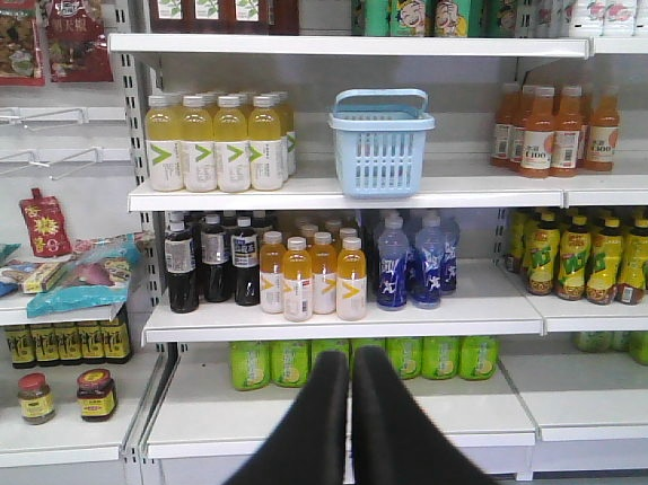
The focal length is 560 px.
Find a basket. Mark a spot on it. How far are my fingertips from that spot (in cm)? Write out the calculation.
Where the fingertips would meet: pixel (348, 387), depth ~ 12.0 cm
Basket: pixel (379, 140), depth ~ 96.6 cm
Forward = object depth - fingertip depth = 96.6 - 12.0 = 84.6 cm
Right of the fingertips ~ 5.6 cm
Down from the fingertips ~ -21.8 cm
Straight-line distance = sqrt(forward**2 + right**2 + down**2) = sqrt(84.6**2 + 5.6**2 + (-21.8)**2) = 87.5 cm
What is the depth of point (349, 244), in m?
1.127
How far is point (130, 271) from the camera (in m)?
1.311
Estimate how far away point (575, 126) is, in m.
1.129
